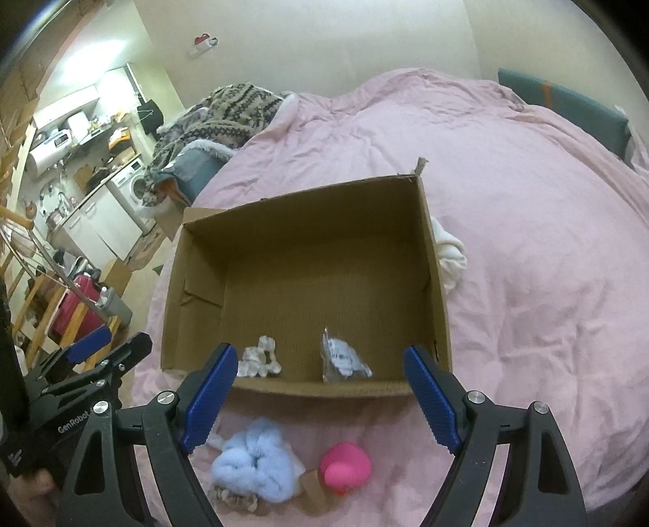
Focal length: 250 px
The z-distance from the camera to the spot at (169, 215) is 80 centimeters.
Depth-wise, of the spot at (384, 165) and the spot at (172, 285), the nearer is the spot at (172, 285).
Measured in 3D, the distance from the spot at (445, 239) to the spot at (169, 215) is 92 centimeters.
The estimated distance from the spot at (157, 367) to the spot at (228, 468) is 31 centimeters.
